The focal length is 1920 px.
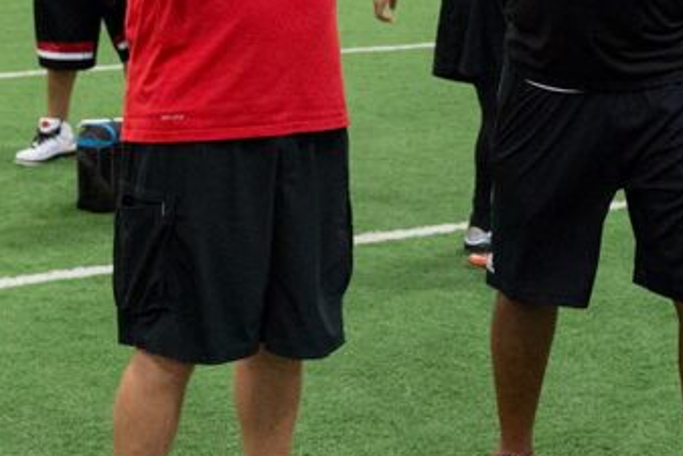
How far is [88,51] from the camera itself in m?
9.04

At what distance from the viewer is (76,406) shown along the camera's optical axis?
5.67 metres

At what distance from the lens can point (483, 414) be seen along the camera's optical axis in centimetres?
559

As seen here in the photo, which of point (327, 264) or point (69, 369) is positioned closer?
point (327, 264)

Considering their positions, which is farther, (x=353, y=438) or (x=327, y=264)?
(x=353, y=438)

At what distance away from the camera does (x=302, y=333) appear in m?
4.21

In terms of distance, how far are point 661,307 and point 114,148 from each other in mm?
2616

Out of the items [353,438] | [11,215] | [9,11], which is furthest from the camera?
[9,11]

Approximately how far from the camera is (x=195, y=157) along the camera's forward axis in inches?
158

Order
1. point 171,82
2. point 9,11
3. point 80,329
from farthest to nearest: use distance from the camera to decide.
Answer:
1. point 9,11
2. point 80,329
3. point 171,82

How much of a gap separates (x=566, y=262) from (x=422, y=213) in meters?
3.64

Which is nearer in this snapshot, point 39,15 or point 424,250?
point 424,250

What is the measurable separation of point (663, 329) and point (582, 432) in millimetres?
1053

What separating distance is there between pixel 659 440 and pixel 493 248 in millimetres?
979

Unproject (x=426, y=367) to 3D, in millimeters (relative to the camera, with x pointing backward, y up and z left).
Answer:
(-6028, -436, -267)

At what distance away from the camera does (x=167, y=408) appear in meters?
4.19

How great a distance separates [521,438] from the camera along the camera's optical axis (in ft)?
15.9

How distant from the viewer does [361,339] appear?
6.33 m

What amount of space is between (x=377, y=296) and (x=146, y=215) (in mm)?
2847

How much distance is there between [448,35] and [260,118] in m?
3.06

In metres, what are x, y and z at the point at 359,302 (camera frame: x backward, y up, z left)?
(-6.76, -0.26, -0.06)

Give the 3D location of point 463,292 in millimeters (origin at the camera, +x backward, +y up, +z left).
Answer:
(-6894, -232, -436)

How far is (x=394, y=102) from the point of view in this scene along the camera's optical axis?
10.8 metres
